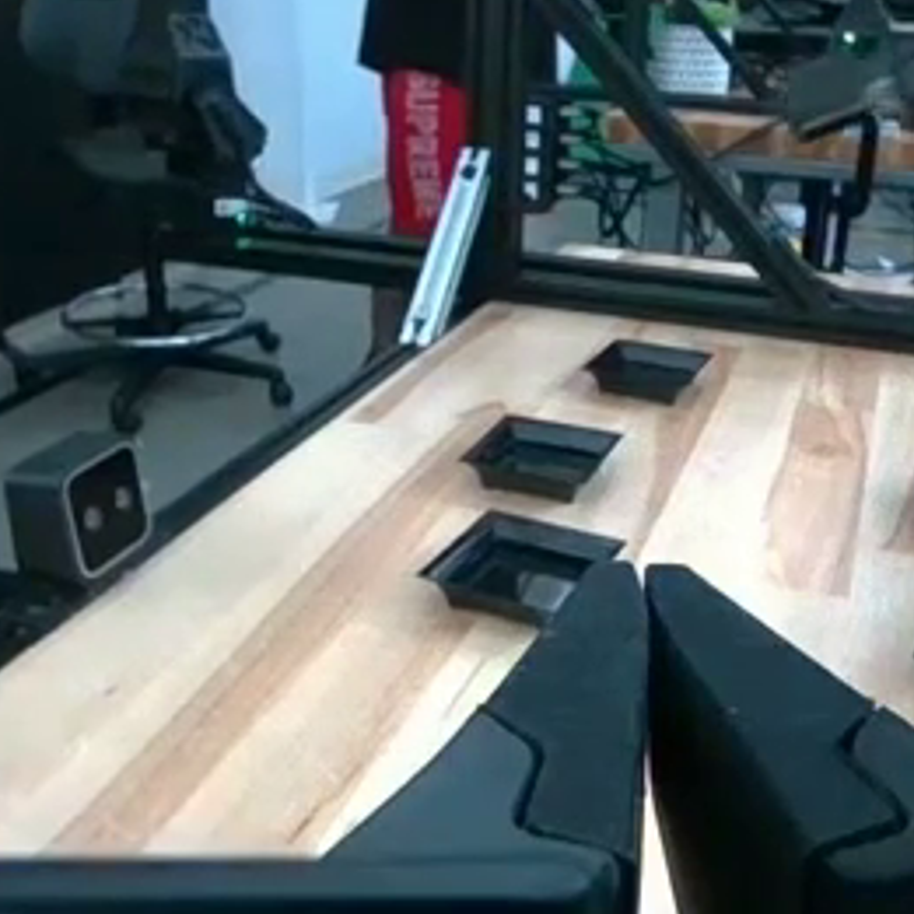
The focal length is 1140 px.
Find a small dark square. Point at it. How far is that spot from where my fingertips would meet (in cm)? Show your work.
Where the fingertips would meet: pixel (675, 635), depth ≈ 10.9 cm
Small dark square: pixel (639, 369), depth ≈ 67.7 cm
Forward = object depth - fingertip depth = 67.7 - 10.9 = 56.8 cm
Right of the fingertips ≈ 3.4 cm
Down from the fingertips ≈ -6.2 cm
Distance = sqrt(forward^2 + right^2 + down^2) = sqrt(56.8^2 + 3.4^2 + (-6.2)^2) = 57.2 cm
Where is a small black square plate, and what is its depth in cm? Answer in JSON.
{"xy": [513, 565], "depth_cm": 44.9}
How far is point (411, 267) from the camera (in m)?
0.874
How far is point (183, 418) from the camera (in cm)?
313.1
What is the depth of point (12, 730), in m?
0.356
